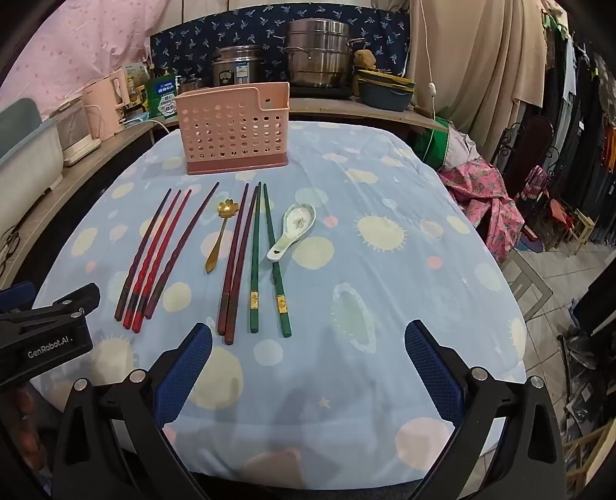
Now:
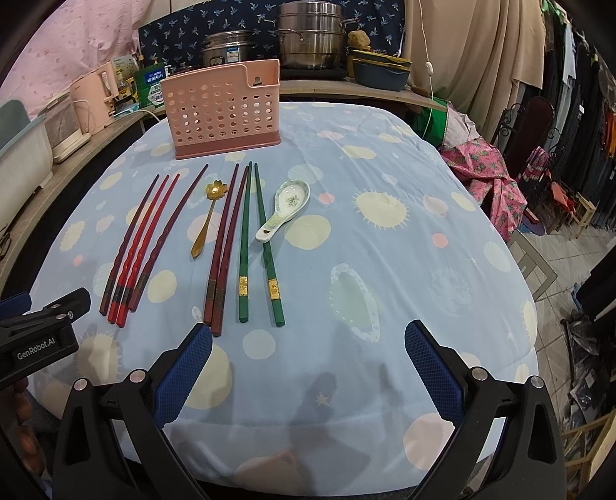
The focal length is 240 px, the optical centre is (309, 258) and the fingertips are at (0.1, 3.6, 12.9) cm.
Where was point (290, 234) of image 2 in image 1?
[297, 254]
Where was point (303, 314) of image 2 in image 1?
[307, 326]
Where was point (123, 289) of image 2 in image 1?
[139, 297]
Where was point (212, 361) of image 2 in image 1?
[220, 365]
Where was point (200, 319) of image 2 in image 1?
[214, 328]
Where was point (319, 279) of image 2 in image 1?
[323, 296]
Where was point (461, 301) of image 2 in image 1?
[452, 318]
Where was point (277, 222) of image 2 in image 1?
[286, 243]
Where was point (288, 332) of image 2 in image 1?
[294, 342]
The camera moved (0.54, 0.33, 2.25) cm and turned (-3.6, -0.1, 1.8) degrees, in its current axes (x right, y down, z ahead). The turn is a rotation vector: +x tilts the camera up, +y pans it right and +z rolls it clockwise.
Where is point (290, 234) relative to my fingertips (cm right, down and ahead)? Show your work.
In image 1: (297, 254)
Lens distortion: small
With the camera's turn undone = (297, 254) rotated by (3.6, 0.1, -1.8) degrees = (297, 239)
Shift in x = 297 − 290 = 7 px, too small to triangulate
Estimated depth ≈ 23.2 cm
Right of the camera = (x − centre x) × depth ÷ focal length = (290 − 309) × 23.2 ÷ 240 = -1.8 cm
Down from the camera = (y − centre y) × depth ÷ focal length = (234 − 258) × 23.2 ÷ 240 = -2.3 cm
From the fingertips = (right, down, depth) − fingertips = (-1.8, -2.3, 23.2) − (0.1, 3.6, 12.9) = (-1.9, -5.9, 10.3) cm
If I closed now, would that point be between the fingertips? no
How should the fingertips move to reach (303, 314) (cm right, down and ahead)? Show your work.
In image 1: (307, 326)
Lens distortion: small
With the camera's turn undone = (307, 326) rotated by (3.6, 0.1, -1.8) degrees = (309, 310)
Shift in x = 309 − 303 = 6 px, too small to triangulate
Estimated depth ≈ 18.1 cm
Right of the camera = (x − centre x) × depth ÷ focal length = (303 − 309) × 18.1 ÷ 240 = -0.5 cm
Down from the camera = (y − centre y) × depth ÷ focal length = (314 − 258) × 18.1 ÷ 240 = 4.2 cm
From the fingertips = (right, down, depth) − fingertips = (-0.5, 4.2, 18.1) − (0.1, 3.6, 12.9) = (-0.6, 0.6, 5.2) cm
If I closed now, would that point be between the fingertips? no
